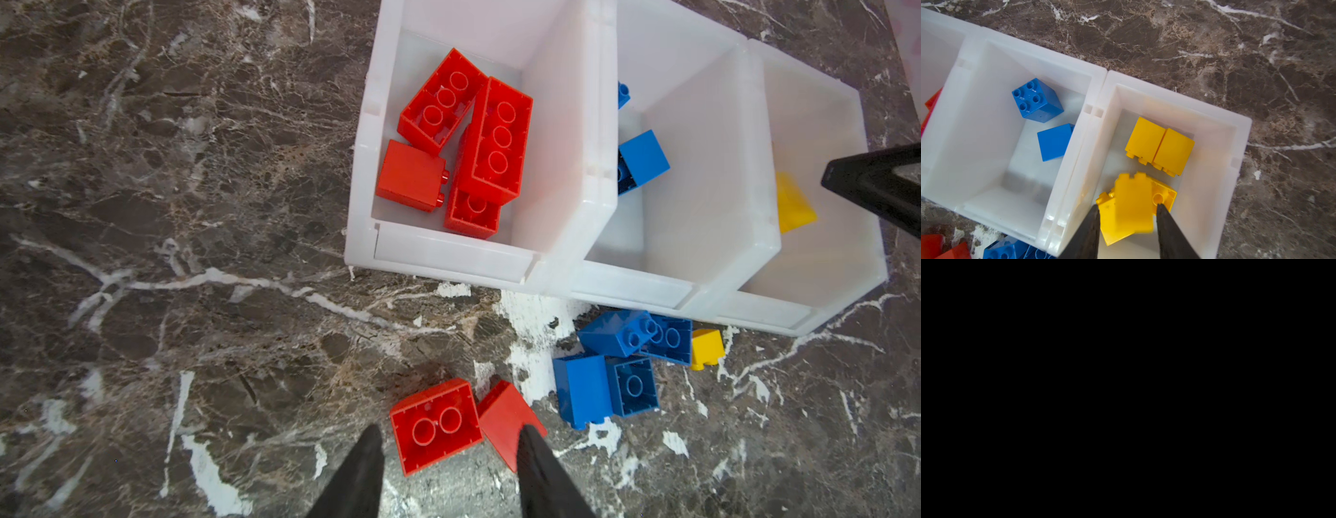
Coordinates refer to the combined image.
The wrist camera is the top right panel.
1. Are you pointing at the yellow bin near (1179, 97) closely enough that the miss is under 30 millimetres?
no
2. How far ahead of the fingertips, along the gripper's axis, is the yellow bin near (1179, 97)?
51 millimetres
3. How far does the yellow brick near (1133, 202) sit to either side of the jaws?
7 millimetres right
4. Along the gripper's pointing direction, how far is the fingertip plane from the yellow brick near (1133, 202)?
25 millimetres
